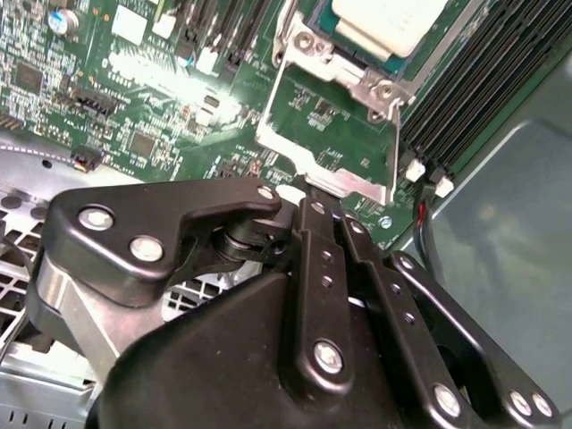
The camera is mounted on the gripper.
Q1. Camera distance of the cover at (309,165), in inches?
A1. 5.8 in

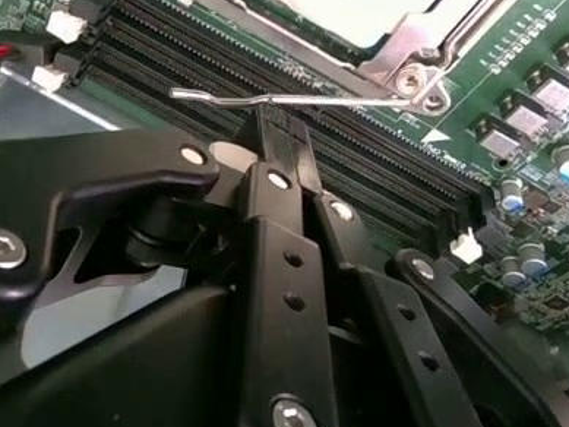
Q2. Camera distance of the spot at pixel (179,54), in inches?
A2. 6.9 in

